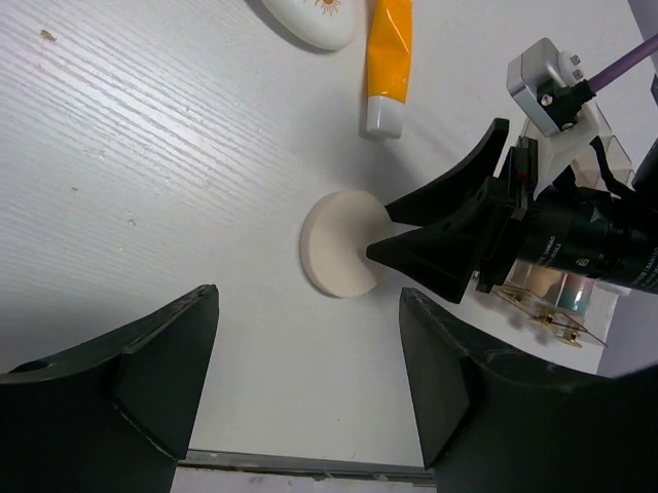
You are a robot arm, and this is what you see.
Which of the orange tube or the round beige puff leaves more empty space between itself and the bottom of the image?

the orange tube

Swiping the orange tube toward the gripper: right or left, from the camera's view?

left

